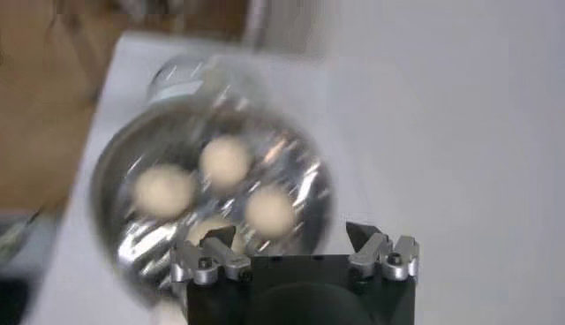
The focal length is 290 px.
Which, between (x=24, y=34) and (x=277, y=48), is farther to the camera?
(x=24, y=34)

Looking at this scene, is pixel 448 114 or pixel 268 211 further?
pixel 448 114

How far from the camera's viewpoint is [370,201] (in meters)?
0.690

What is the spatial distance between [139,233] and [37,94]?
1599mm

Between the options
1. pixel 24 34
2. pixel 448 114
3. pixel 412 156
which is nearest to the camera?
pixel 448 114

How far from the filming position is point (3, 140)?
4.297 feet

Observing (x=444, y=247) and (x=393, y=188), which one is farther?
(x=393, y=188)

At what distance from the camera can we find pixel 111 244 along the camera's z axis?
35.1cm

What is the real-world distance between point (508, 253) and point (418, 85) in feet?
1.020

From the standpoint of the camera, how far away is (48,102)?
4.812ft

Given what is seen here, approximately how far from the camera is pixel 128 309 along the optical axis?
0.461 meters

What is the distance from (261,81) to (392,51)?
37.8 centimetres

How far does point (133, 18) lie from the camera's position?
6.435ft

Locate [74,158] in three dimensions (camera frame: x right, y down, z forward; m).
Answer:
(-0.976, -0.043, 1.339)

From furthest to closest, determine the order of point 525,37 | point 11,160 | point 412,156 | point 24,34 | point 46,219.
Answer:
point 24,34
point 11,160
point 46,219
point 412,156
point 525,37

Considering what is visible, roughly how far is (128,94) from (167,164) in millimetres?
373

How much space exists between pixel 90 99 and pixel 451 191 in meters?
1.731

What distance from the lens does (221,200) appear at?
1.457 ft

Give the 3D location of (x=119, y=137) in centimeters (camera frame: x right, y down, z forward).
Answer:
(-21.4, -4.0, 37.6)

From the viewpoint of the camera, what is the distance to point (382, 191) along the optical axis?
2.133 ft

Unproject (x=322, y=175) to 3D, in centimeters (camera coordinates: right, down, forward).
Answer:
(5.4, 1.0, 41.1)

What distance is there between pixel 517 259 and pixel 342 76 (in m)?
0.610

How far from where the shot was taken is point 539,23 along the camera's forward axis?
0.358 metres
